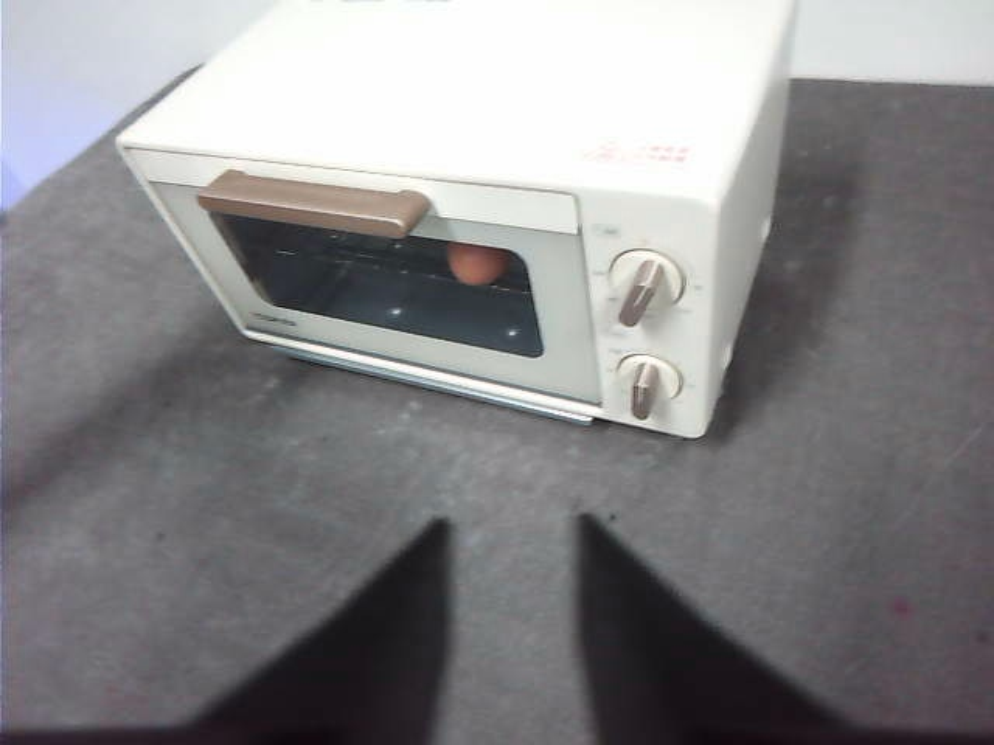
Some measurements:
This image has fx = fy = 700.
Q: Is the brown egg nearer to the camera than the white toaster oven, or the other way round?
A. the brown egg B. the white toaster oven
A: B
